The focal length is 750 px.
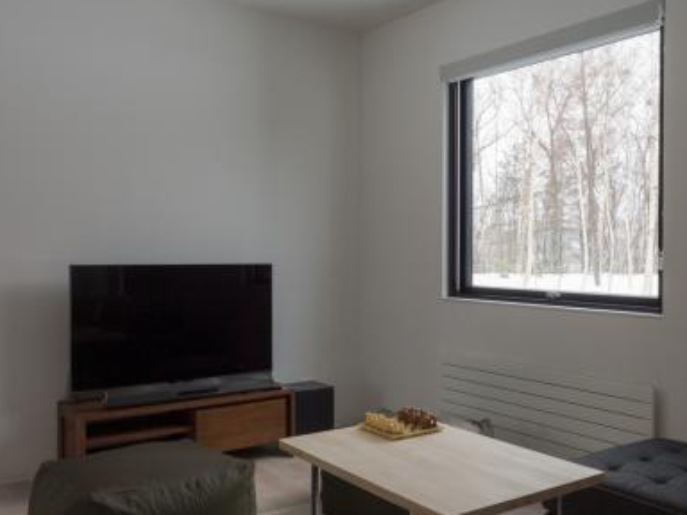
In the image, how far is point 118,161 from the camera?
4327mm

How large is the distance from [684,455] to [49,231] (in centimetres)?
328

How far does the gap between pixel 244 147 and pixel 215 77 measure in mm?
446

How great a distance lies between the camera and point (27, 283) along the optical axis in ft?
13.4

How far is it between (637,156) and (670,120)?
0.28m

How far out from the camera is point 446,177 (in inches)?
175

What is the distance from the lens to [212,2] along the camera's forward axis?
4.63m

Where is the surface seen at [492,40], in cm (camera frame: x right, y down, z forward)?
(83, -120, 408)

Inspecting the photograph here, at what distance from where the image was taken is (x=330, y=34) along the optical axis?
16.7 feet

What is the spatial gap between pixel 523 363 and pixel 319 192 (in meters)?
1.90

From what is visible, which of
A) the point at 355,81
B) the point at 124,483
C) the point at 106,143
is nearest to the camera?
the point at 124,483

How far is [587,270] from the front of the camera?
3.64 meters

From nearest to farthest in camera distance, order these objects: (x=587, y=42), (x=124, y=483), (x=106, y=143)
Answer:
(x=124, y=483)
(x=587, y=42)
(x=106, y=143)

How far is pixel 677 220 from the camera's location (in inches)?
122

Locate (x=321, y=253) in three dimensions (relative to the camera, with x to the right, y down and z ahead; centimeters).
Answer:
(-13, -3, 504)

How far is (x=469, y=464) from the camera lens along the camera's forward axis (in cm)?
236

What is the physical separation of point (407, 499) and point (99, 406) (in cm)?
236

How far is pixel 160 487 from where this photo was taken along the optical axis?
8.86ft

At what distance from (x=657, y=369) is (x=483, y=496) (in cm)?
148

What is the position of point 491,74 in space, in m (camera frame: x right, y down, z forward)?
(0.85, -1.04, 4.20)

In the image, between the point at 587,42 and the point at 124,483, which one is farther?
the point at 587,42

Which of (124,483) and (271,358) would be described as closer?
(124,483)

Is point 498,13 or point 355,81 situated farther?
point 355,81
